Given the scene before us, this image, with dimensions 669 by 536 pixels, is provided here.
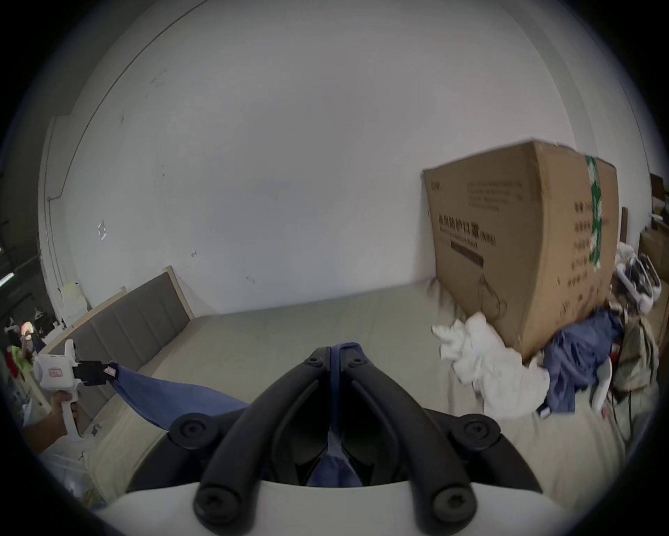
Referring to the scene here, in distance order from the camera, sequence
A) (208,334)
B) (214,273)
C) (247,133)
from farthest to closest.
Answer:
1. (214,273)
2. (208,334)
3. (247,133)

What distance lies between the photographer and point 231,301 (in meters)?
1.054

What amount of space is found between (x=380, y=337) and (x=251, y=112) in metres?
1.104

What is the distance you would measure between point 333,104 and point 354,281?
82.2 cm

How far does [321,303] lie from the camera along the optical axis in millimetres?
918

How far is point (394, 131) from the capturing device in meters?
0.687

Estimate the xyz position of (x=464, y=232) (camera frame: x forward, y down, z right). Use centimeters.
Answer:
(51.8, -11.1, 39.9)

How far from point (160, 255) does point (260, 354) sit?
106.5cm

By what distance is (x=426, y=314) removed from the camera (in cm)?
63.4

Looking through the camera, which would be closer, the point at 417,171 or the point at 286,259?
the point at 417,171

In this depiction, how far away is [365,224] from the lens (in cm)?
84.5

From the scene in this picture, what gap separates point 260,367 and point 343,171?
0.810 meters

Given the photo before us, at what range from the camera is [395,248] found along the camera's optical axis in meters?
0.868

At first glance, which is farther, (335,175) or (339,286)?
(339,286)

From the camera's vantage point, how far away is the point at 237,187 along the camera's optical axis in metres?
0.832

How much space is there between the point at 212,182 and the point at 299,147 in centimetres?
48.5

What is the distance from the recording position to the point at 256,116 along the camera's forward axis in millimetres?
702

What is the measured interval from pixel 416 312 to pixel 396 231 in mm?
369

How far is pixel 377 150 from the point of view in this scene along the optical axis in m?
0.727

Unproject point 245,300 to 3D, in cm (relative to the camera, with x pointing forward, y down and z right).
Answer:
(103.9, 18.0, -50.3)

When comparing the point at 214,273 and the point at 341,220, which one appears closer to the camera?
the point at 341,220

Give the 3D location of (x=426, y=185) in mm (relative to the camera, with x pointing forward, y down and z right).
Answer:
(749, -360, 398)

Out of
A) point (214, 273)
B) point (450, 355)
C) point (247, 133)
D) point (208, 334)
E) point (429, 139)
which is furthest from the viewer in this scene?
point (214, 273)
